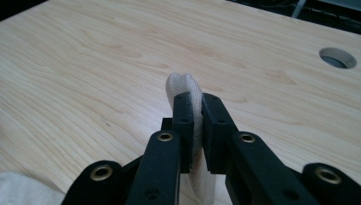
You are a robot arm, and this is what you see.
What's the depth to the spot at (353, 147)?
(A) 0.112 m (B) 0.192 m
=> (B)
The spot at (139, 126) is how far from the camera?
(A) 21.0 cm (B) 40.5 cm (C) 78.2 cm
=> (A)
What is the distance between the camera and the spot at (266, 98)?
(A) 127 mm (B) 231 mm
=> (B)
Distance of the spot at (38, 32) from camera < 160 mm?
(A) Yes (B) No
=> (B)
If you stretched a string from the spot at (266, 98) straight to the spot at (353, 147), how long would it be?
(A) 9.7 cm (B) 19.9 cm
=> (A)
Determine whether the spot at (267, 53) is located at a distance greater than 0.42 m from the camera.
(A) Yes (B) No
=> (B)
